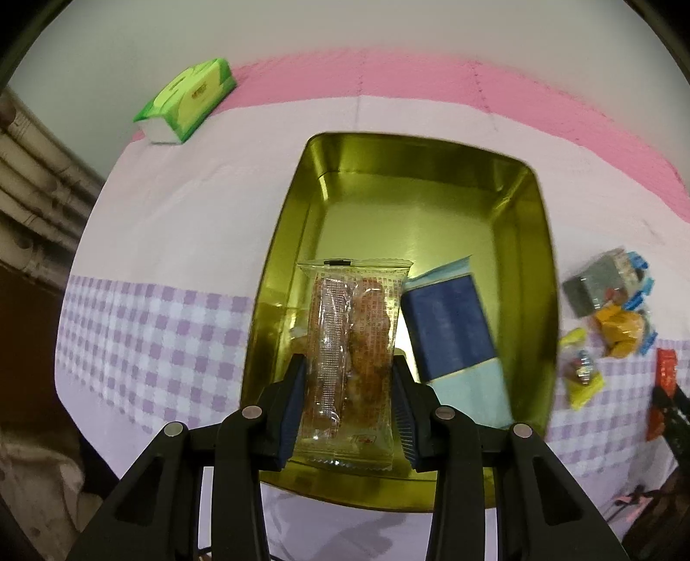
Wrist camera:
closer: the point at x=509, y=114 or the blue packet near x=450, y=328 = blue packet near x=450, y=328
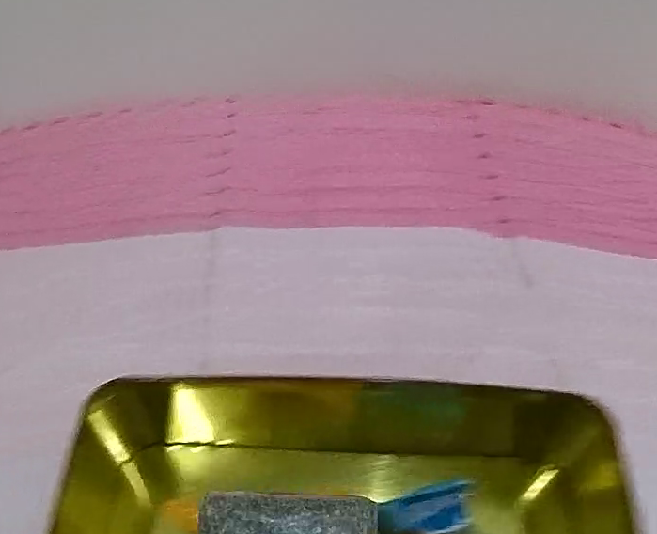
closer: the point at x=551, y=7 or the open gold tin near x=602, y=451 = open gold tin near x=602, y=451
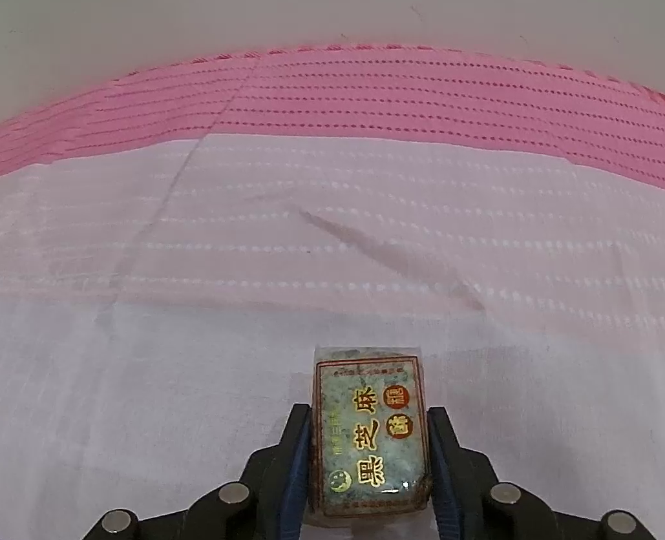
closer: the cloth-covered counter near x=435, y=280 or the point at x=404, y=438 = point at x=404, y=438
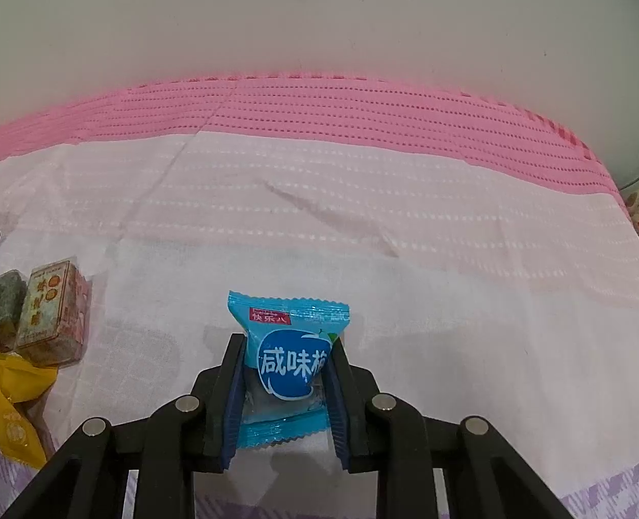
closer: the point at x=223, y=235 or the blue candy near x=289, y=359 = blue candy near x=289, y=359
